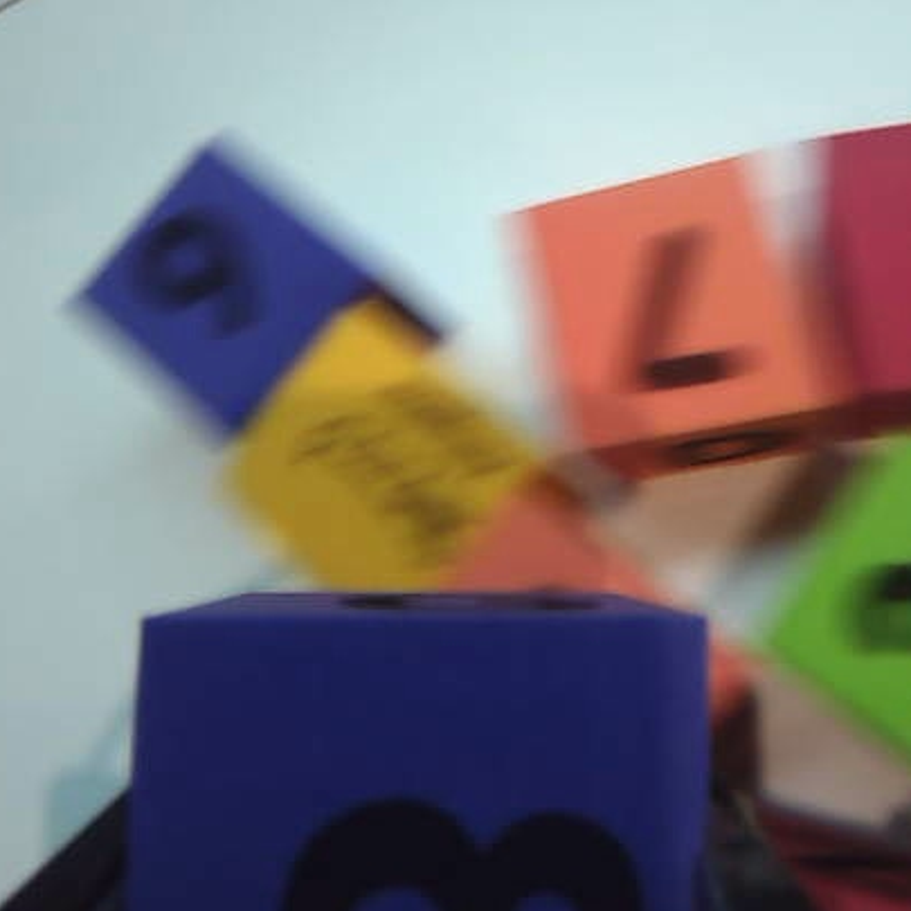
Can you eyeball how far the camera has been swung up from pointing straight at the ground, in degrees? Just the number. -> 19
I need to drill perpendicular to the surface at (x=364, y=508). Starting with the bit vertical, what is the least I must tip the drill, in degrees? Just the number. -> 1
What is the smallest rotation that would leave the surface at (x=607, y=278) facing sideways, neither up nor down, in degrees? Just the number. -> 90
